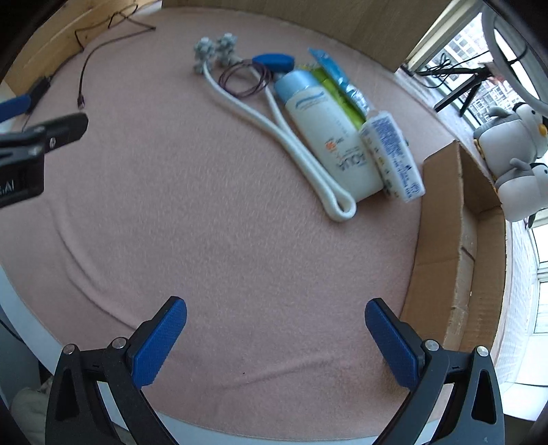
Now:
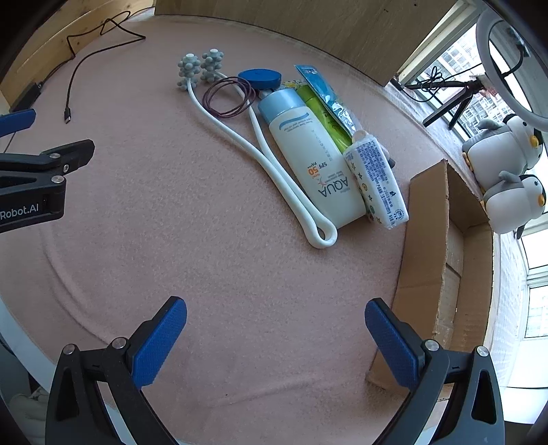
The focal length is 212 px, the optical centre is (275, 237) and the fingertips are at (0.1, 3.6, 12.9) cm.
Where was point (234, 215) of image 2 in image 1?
[253, 188]
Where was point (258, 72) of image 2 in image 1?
[271, 55]
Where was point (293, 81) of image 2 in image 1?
[306, 65]
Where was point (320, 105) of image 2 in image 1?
[334, 86]
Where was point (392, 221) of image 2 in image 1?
[409, 194]
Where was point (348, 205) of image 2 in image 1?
[365, 179]
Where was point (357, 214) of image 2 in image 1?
[374, 188]
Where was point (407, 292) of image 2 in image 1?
[425, 270]
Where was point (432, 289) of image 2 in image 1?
[450, 265]
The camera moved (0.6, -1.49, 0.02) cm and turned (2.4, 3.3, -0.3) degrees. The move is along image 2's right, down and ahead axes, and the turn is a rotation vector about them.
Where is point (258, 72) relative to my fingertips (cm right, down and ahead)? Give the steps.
Same point in image 1: (271, 55)
Lens distortion: too large to triangulate
Depth ≈ 18.8 cm
Right of the camera ≈ -2.0 cm
Down from the camera ≈ -19.1 cm
Offset = (right, down, depth) - fingertips = (-2.0, -19.1, 18.8) - (0.1, 3.6, 12.9) = (-2.1, -22.7, 5.9) cm
Between the fingers? no
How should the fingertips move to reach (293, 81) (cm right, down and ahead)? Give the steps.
Same point in image 1: (306, 65)
Lens distortion: too large to triangulate
Depth ≈ 20.9 cm
Right of the camera ≈ 2.2 cm
Down from the camera ≈ -19.2 cm
Offset = (right, down, depth) - fingertips = (2.2, -19.2, 20.9) - (0.1, 3.6, 12.9) = (2.1, -22.8, 8.0) cm
Between the fingers? no
